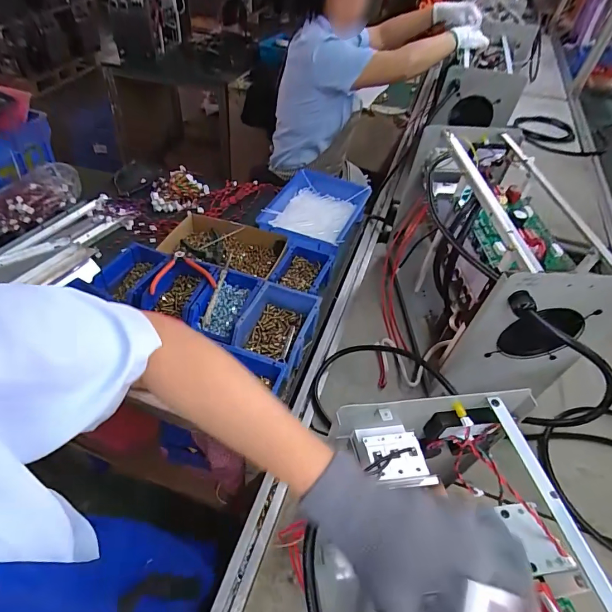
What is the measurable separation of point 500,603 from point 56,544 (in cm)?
24.2

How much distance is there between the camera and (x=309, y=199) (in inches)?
43.07

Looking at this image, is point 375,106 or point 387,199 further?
point 375,106

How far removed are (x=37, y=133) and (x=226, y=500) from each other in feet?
3.74

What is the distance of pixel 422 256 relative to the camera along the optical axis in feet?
2.97

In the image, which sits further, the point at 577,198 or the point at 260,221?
the point at 577,198

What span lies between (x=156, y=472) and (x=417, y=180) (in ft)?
3.04

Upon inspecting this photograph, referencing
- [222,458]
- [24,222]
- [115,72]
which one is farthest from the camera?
[115,72]

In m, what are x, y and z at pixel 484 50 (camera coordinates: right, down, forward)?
(0.532, -0.772, 1.358)

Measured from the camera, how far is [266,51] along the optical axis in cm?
195.5

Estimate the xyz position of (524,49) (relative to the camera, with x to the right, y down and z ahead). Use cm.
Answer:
(72.0, -85.0, 150.9)

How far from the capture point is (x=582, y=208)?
1300 millimetres

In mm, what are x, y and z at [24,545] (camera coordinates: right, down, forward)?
(-161, 137, 197)

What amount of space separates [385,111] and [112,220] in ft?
3.92

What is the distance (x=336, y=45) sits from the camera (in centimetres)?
117.7

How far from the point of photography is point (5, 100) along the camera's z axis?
3.502ft

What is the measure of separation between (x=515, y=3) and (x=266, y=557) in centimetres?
224.4

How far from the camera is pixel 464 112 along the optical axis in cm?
118.7

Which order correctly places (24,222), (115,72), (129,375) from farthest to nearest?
(115,72)
(24,222)
(129,375)

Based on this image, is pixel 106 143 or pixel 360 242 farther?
pixel 106 143

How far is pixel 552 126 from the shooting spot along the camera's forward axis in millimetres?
1694

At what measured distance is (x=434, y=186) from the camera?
85.6cm

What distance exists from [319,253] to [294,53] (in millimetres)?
707
